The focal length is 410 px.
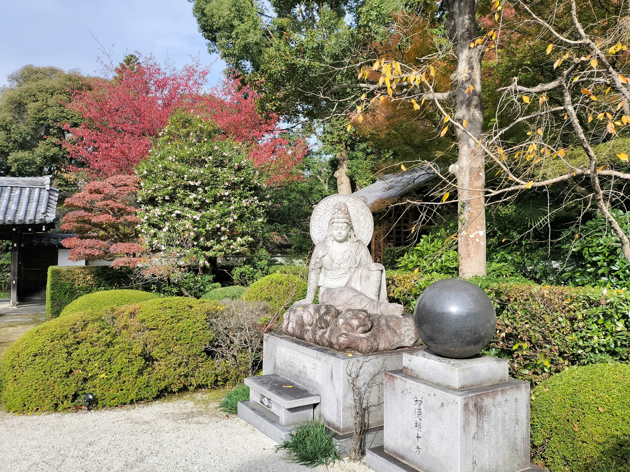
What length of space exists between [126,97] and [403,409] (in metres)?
16.1

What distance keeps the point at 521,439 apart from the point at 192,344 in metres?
4.27

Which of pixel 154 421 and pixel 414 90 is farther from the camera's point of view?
pixel 414 90

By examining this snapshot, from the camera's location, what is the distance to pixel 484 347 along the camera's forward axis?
3.34 metres

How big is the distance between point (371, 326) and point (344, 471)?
1406 millimetres

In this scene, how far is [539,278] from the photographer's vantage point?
663 cm

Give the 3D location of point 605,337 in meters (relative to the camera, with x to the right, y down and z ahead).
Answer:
(2.67, 0.94, 3.77)

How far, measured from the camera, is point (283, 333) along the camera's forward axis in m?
5.41

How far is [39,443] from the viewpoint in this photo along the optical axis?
421cm

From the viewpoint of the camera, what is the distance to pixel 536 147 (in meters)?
3.99

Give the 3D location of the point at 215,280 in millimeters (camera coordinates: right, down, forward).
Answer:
(-3269, 1457, 13508)

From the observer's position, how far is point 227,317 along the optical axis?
243 inches

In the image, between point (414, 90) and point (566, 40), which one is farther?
point (414, 90)

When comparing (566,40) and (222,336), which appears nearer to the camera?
(566,40)

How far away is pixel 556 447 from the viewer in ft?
11.0

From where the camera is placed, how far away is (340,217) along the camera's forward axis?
5.33 metres

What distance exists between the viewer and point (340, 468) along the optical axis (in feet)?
12.2

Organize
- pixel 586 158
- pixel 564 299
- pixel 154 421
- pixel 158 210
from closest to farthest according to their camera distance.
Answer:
pixel 564 299
pixel 154 421
pixel 586 158
pixel 158 210

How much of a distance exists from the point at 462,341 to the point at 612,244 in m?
2.79

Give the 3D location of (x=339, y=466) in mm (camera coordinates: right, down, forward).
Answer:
(228, 2117, 3760)

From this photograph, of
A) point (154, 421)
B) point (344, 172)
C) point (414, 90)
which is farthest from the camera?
point (344, 172)

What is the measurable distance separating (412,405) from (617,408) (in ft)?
4.94

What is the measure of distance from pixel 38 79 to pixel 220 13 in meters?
12.2
